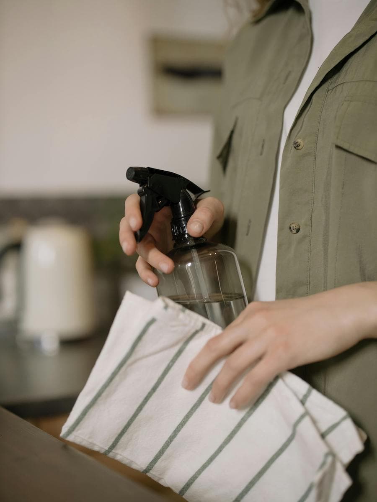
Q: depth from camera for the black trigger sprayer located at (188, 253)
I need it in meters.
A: 0.669
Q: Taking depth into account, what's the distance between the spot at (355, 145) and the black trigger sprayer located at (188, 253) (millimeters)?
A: 176
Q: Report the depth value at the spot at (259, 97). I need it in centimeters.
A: 78.8
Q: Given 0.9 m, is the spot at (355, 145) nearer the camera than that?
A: Yep.
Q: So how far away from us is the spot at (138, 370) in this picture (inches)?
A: 23.6
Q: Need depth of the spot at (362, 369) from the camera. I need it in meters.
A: 0.646
